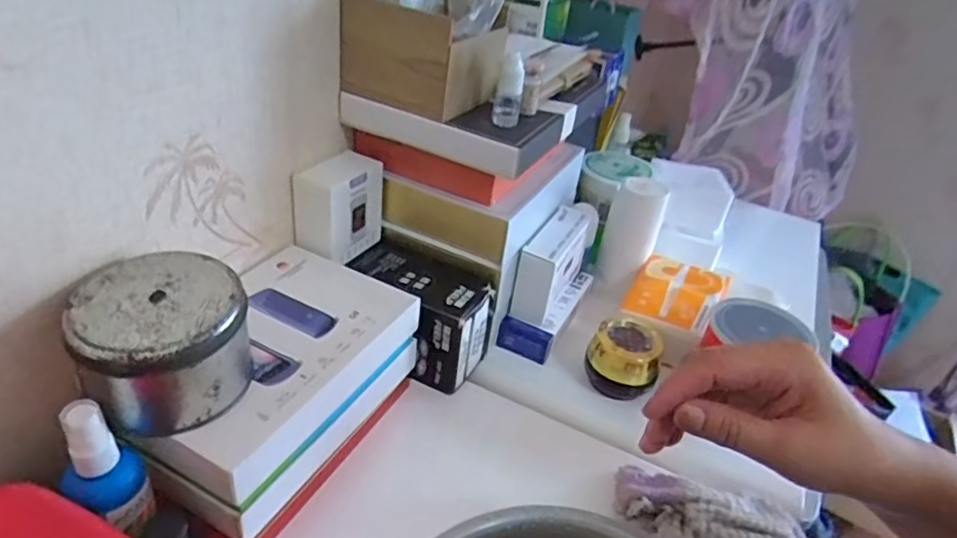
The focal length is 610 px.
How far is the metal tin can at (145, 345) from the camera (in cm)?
36.1
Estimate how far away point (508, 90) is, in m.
0.484
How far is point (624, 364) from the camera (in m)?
0.541
